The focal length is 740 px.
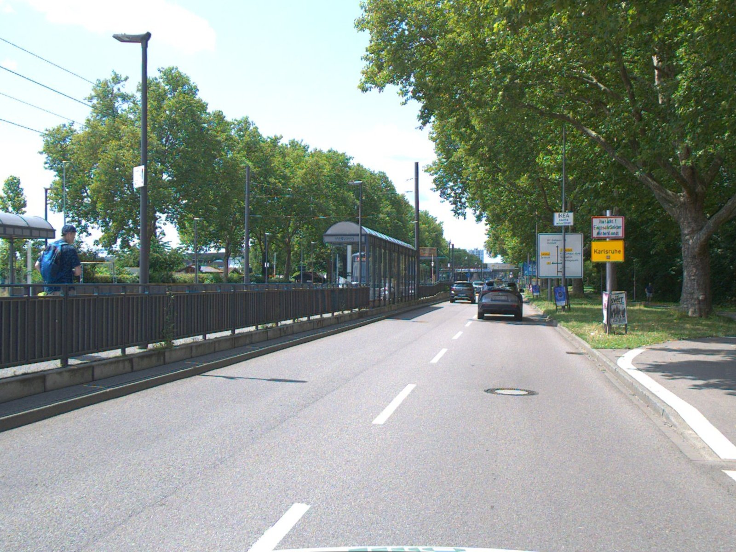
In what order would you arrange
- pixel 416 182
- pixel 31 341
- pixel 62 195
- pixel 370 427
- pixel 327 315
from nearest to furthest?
1. pixel 370 427
2. pixel 31 341
3. pixel 327 315
4. pixel 416 182
5. pixel 62 195

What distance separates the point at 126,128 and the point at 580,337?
49.0 meters

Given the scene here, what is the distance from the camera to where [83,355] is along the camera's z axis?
9.34 meters

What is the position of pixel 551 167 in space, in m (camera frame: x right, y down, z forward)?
(10.00, -5.63, 40.36)

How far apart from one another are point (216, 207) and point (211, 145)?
6.81 m

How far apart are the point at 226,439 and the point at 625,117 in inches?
1029

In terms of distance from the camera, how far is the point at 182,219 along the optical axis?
206 feet

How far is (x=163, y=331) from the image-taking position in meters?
11.6

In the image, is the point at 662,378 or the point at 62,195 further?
the point at 62,195

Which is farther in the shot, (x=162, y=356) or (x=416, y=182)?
(x=416, y=182)

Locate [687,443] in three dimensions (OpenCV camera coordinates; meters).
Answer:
(3.31, 1.65, 7.69)

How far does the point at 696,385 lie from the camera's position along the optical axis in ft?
35.7

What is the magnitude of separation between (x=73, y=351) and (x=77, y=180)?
55.7 metres

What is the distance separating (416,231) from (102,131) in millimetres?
27224

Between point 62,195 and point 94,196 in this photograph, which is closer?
point 94,196

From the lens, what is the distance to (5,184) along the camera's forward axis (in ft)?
172

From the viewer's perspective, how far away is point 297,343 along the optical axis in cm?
1679

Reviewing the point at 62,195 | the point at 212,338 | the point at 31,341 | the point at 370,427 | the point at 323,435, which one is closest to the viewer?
the point at 323,435

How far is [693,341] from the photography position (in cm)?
1991

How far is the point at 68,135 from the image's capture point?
203 ft

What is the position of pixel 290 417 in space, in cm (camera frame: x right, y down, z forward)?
(-85, 150, 823)

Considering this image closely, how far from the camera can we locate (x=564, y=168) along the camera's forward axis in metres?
35.2

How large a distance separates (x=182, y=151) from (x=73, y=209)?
10.4m
